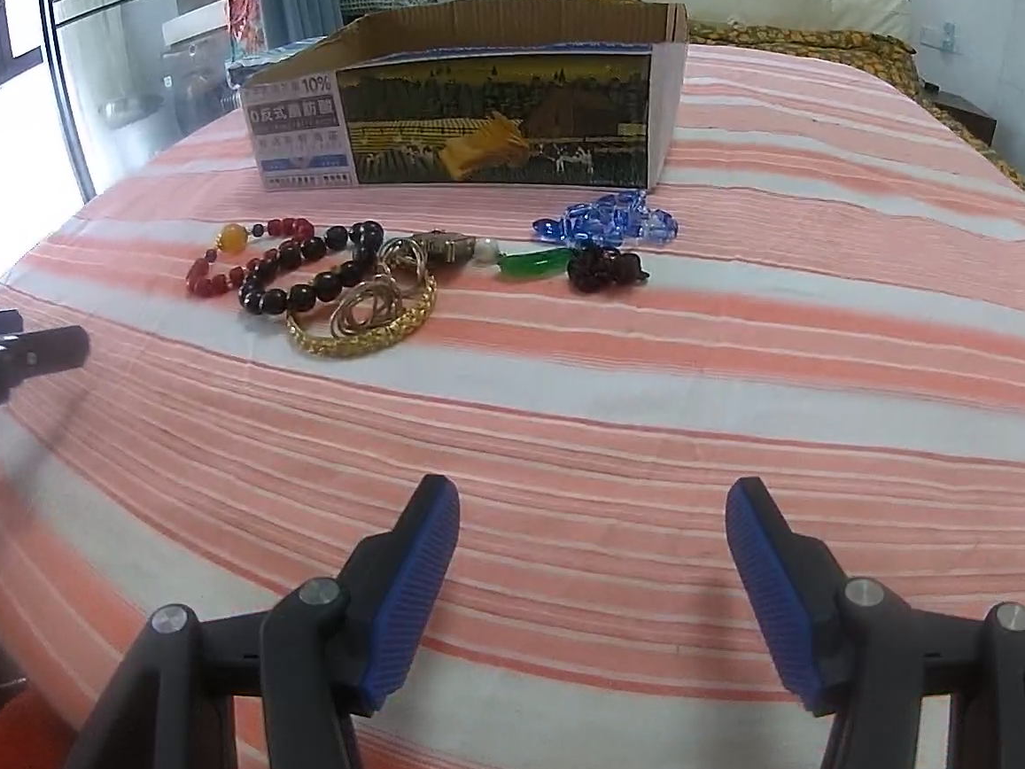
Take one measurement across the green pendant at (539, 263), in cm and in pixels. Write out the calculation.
True span ≈ 3.1 cm
Endpoints: (500, 268), (570, 260)
Span in pixels = √((570 - 500)² + (268 - 260)²) = 70 px
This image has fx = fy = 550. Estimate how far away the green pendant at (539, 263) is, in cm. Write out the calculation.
Distance = focal length × true span / span in pixels = 550 × 3.1 / 70 = 24.4 cm
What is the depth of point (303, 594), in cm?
7.1
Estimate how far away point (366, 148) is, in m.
0.30
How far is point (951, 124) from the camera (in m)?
1.49
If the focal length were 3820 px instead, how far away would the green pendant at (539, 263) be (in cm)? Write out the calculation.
Distance = focal length × true span / span in pixels = 3820 × 3.1 / 70 = 169.2 cm
